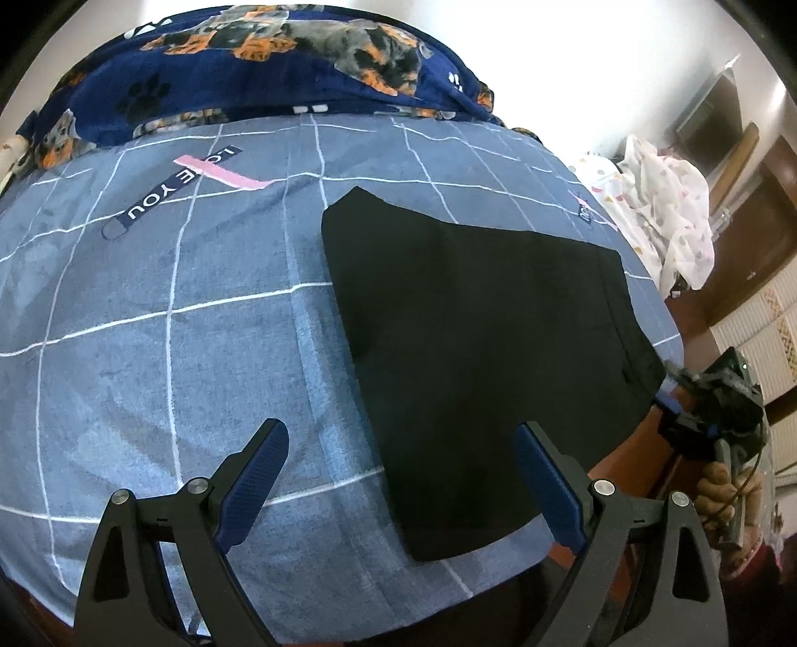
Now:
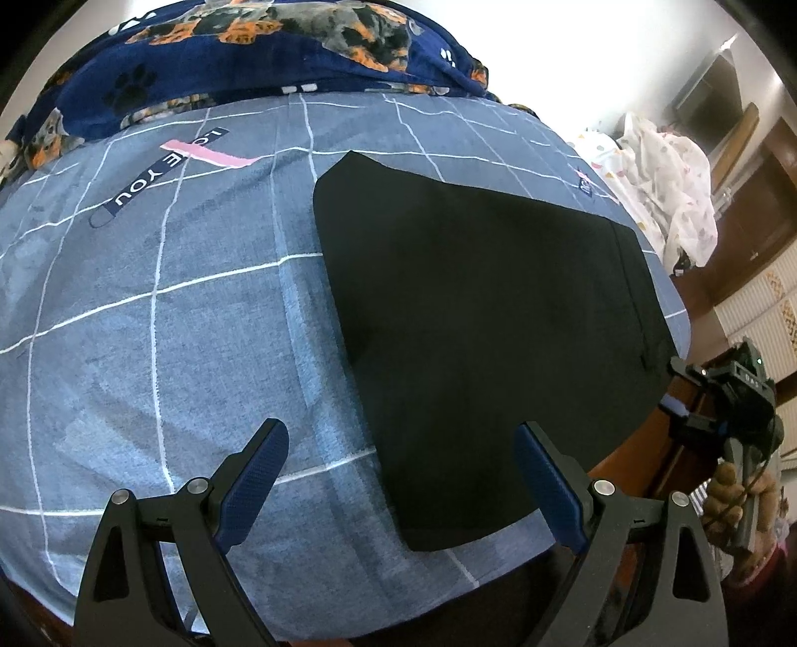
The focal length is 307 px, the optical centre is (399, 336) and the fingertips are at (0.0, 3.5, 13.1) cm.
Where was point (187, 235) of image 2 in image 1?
[202, 256]
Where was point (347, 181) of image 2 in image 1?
[354, 215]
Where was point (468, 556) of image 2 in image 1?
[464, 568]
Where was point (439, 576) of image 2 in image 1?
[437, 586]
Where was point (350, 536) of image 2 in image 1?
[356, 548]
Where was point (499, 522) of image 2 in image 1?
[494, 534]
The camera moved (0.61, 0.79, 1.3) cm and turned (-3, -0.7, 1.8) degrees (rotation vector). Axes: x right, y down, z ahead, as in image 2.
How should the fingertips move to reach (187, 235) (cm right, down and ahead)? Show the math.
Match in image 1: (202, 256)
Lens distortion: too large to triangulate
Depth ≈ 16.8 cm
Right of the camera ≈ -14.8 cm
Down from the camera ≈ -7.1 cm
From the fingertips = (right, down, depth) − fingertips = (-14.8, -7.1, 16.8) − (0.0, 3.5, 13.1) = (-14.8, -10.6, 3.7) cm
Would the fingertips close on that exact spot? no
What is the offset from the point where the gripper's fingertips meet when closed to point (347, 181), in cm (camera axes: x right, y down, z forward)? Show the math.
Match in image 1: (354, 215)
Lens distortion: too large to triangulate
Depth ≈ 21.1 cm
Right of the camera ≈ -3.9 cm
Down from the camera ≈ -11.8 cm
From the fingertips = (right, down, depth) − fingertips = (-3.9, -11.8, 21.1) − (0.0, 3.5, 13.1) = (-3.9, -15.3, 8.0) cm
Would the fingertips close on that exact spot? no
